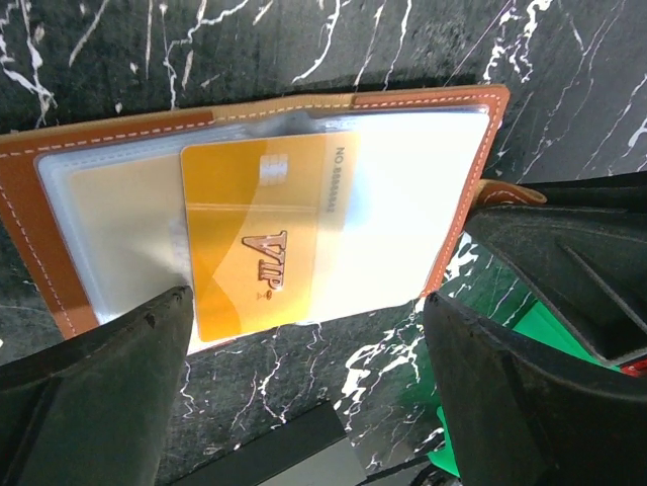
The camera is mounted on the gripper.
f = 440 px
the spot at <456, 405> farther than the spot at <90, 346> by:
2.5 cm
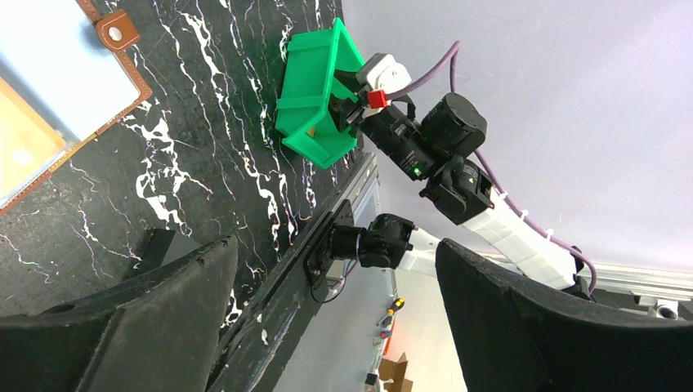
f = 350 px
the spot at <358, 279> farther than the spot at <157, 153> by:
50.3 cm
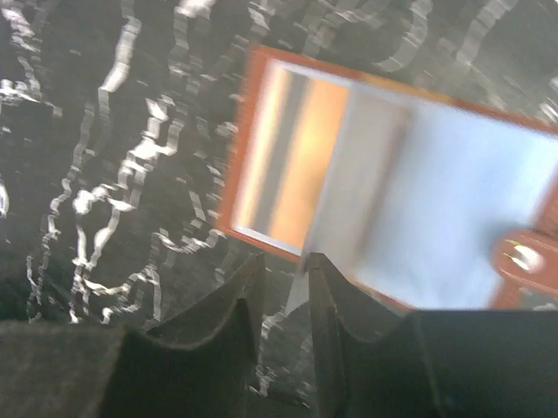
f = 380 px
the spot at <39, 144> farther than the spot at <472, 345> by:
24.5 cm
